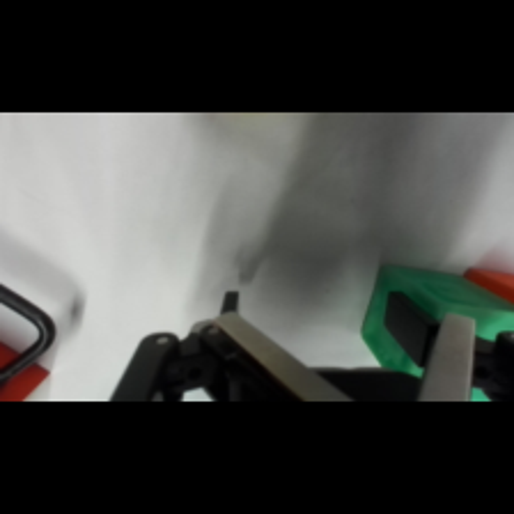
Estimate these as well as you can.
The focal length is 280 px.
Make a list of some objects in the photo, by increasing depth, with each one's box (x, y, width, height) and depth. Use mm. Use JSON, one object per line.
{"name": "green block", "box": [363, 266, 151, 110], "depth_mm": 132}
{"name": "red block", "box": [466, 268, 48, 35], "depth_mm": 153}
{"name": "black wire handle", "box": [0, 285, 55, 98], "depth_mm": 154}

